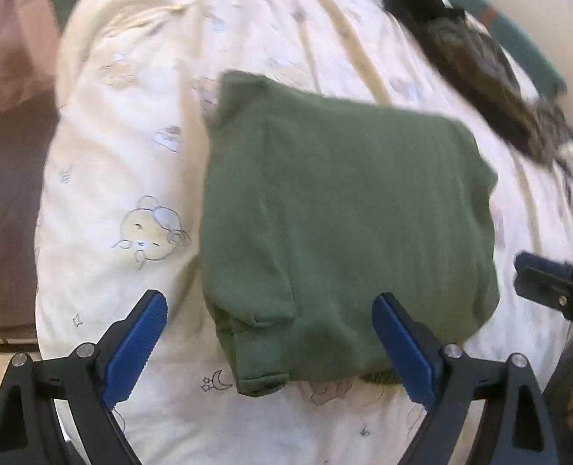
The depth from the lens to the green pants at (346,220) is 193mm.
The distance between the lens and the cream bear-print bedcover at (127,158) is 209mm.
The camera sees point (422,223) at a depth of 207mm.
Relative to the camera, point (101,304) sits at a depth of 173mm.
